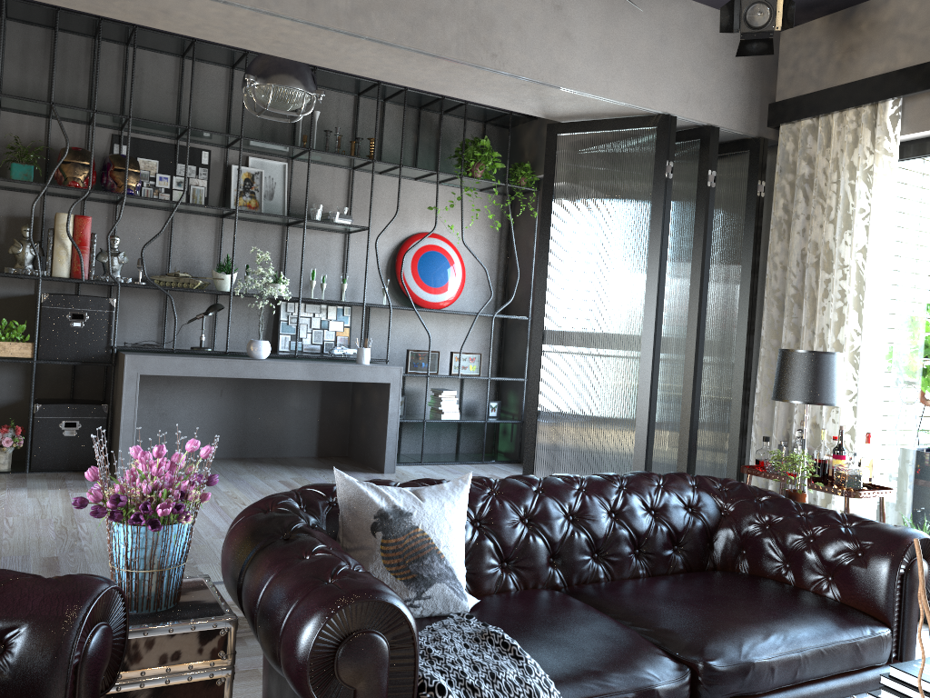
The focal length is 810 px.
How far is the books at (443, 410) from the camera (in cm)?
744.6
